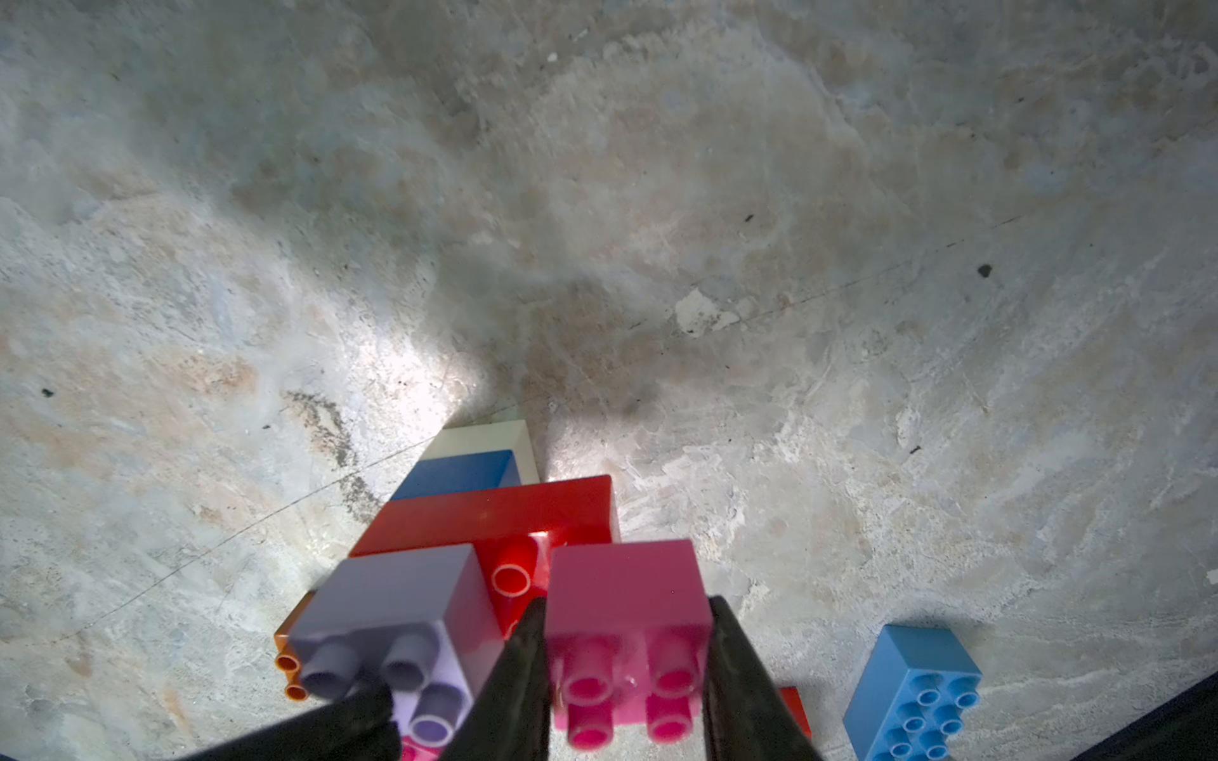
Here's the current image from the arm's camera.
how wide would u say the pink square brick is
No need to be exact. 3 cm.
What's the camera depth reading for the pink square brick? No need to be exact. 8 cm.
